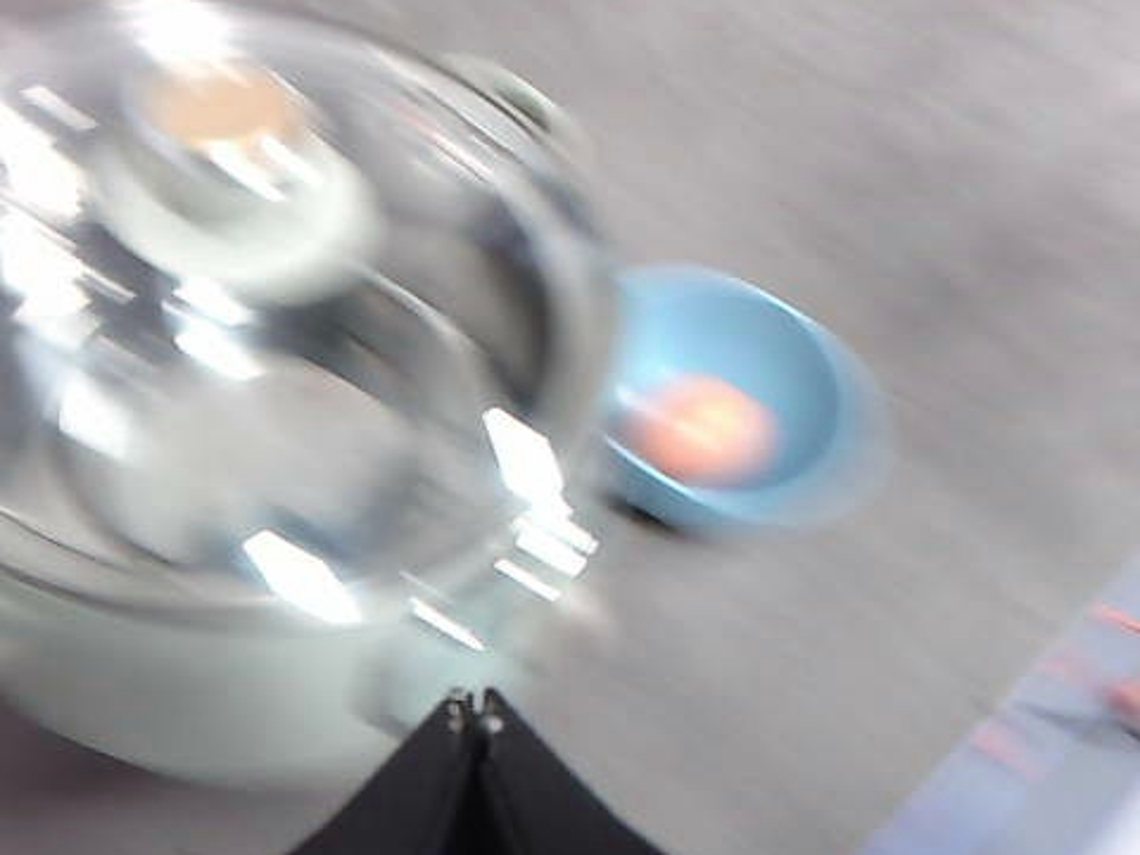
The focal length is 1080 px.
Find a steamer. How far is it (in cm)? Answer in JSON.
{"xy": [174, 509], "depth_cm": 37.4}
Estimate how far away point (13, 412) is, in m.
0.343
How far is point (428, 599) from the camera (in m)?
0.308
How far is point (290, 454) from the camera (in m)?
0.399
